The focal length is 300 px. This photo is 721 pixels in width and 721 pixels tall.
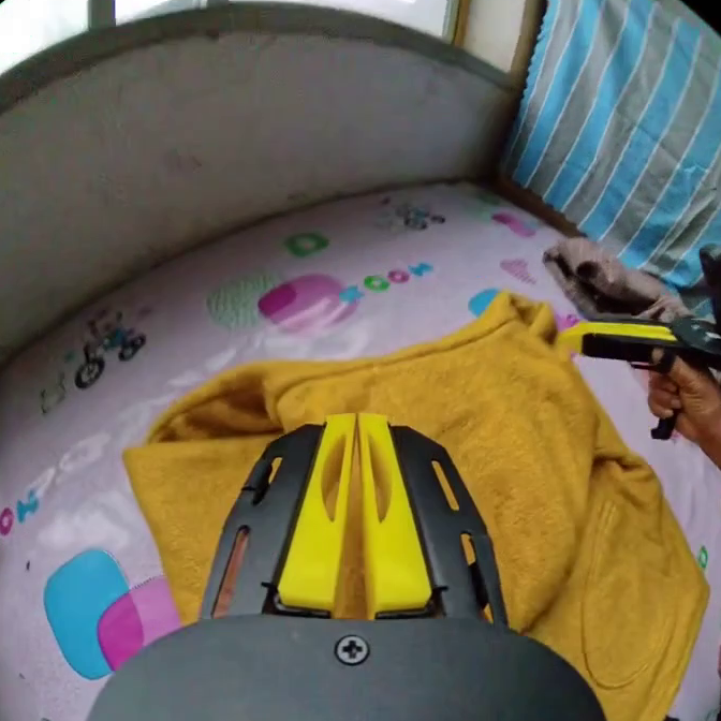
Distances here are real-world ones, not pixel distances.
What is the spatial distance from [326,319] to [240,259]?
25.5 cm

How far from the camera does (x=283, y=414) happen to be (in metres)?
0.258

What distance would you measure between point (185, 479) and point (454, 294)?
51.9 centimetres

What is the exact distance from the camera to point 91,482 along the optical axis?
265 mm

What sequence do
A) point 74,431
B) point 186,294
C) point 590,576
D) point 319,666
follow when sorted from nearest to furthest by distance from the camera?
point 319,666 < point 590,576 < point 74,431 < point 186,294

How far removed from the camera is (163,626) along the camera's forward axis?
0.179 m

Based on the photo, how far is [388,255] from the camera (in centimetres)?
61.4

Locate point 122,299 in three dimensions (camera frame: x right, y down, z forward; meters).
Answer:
(-0.462, -0.143, 0.488)

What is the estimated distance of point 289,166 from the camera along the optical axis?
63.8cm

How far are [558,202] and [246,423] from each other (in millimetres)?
1158

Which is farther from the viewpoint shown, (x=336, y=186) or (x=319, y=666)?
(x=336, y=186)

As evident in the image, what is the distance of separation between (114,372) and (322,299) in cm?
35.5

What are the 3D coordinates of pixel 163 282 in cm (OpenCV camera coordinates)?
(-38.1, -17.0, 52.1)

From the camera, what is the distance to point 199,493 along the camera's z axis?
0.239 metres

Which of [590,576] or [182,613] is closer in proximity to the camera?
[182,613]

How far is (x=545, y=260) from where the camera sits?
716mm

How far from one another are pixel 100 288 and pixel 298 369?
553mm

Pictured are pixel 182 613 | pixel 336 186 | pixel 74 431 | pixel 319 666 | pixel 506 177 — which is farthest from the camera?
pixel 506 177

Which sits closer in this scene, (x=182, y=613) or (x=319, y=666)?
(x=319, y=666)

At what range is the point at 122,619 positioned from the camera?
0.562ft

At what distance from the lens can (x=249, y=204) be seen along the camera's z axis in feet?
2.091

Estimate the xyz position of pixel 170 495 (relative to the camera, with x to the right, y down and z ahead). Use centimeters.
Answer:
(-17.8, 11.8, 22.7)

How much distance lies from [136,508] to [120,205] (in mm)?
543
